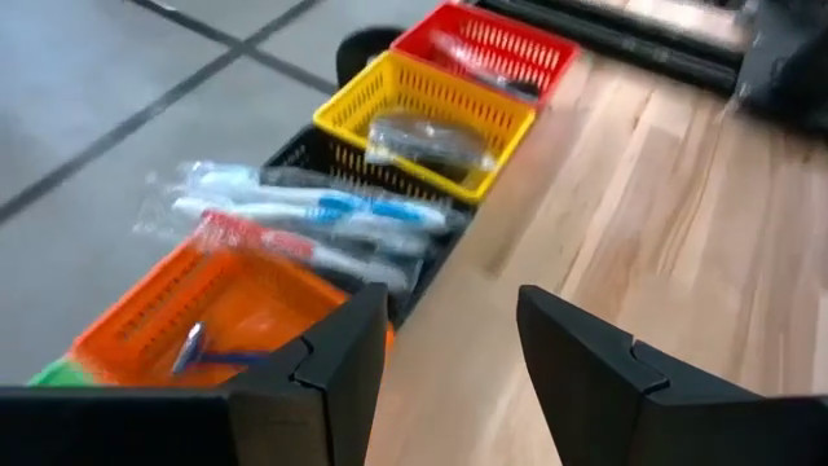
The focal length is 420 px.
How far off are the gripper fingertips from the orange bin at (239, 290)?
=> 24.8 cm from the fingertips.
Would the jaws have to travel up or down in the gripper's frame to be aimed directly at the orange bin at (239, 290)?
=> It's down in the gripper's frame.
